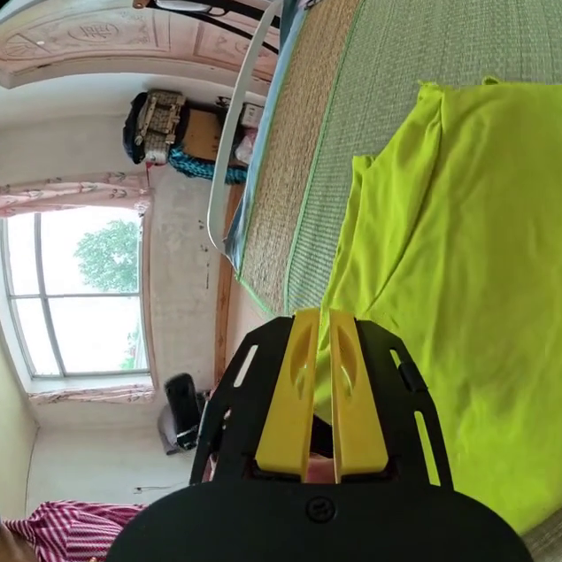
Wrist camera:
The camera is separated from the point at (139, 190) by 2.11 meters.
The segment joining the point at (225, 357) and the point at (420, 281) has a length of 3.21 meters.
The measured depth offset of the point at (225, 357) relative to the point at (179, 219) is 0.71 meters.
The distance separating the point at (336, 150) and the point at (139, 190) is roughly 2.36 meters.
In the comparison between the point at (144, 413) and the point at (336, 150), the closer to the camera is the point at (336, 150).
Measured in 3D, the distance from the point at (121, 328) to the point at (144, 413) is 1.19 meters.
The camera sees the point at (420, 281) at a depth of 0.16 meters.
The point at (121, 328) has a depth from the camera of 2.68 meters.
